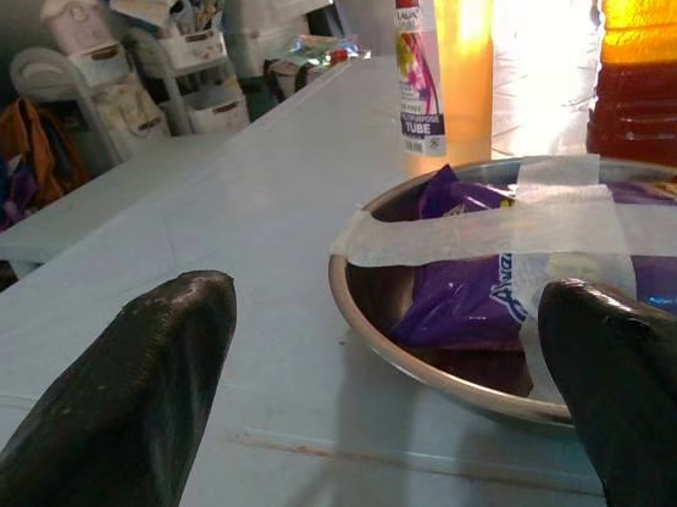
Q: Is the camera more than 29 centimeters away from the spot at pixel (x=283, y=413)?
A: No
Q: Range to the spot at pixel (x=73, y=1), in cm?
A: Approx. 128.3 centimeters
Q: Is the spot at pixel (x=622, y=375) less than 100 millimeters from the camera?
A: Yes
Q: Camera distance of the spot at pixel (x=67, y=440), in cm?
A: Approx. 5.5 centimeters
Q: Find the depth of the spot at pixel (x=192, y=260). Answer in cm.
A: Approx. 27.9 centimeters
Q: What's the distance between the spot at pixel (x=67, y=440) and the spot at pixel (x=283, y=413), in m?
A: Approx. 0.116 meters
